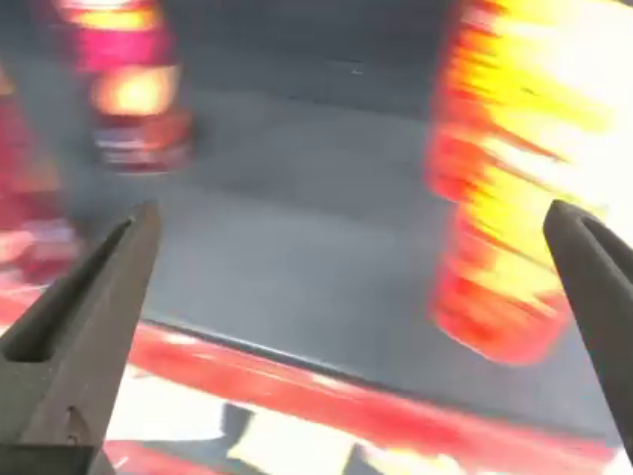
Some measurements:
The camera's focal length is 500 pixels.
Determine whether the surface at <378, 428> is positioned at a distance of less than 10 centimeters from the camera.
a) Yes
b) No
b
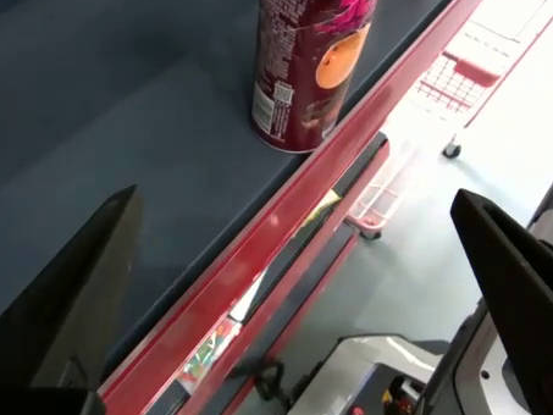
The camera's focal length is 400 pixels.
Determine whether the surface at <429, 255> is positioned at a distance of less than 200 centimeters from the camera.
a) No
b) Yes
b
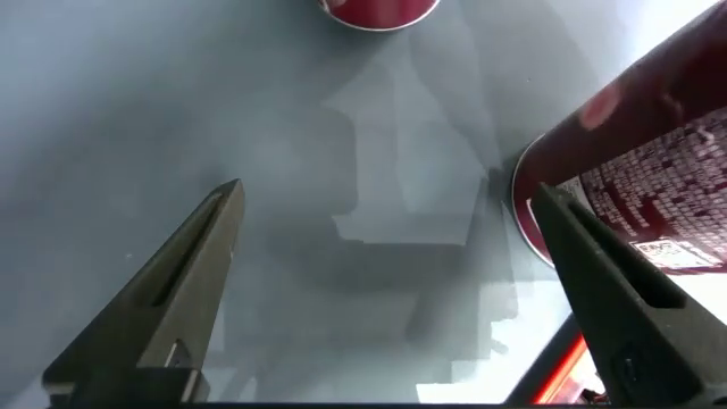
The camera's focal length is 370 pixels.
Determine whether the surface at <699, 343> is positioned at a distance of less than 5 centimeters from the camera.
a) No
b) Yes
a
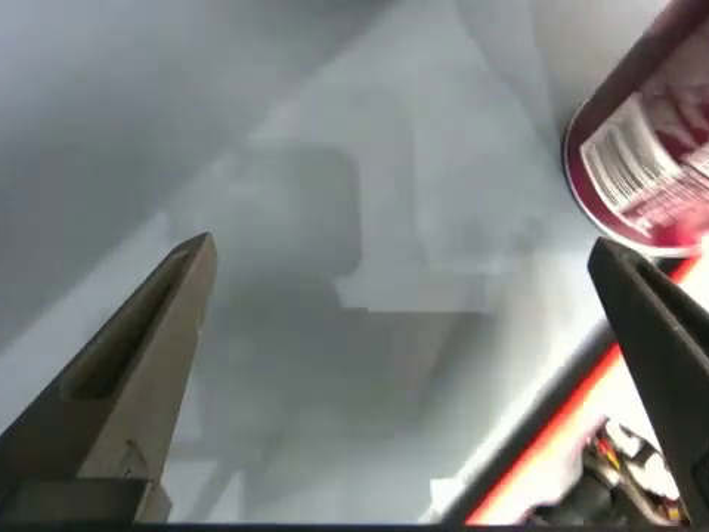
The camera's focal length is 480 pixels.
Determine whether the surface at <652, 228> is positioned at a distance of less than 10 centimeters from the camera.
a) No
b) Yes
a
